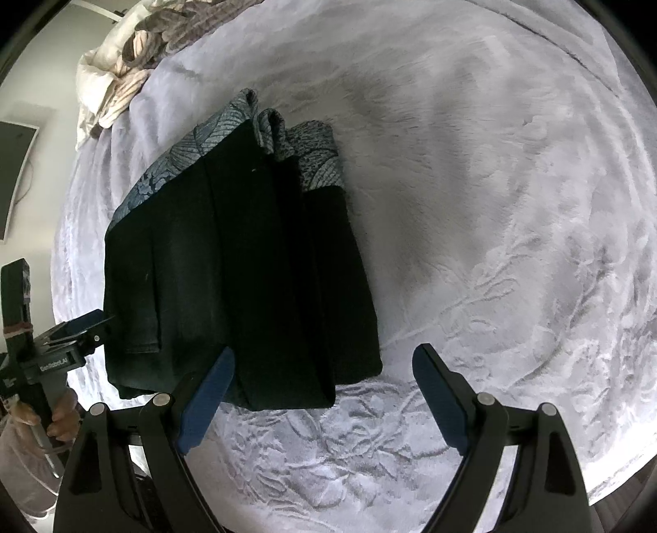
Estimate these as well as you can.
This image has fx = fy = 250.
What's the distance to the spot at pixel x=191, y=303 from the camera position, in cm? Roughly 15.4 cm.
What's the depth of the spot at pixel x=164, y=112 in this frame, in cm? Roughly 26.4 cm.
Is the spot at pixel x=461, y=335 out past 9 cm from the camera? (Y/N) Y.
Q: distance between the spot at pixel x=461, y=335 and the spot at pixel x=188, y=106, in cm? Roughly 38.7 cm.
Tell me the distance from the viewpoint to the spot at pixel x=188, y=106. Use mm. Roughly 241 mm.
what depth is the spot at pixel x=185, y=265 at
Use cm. Roughly 15.7 cm.
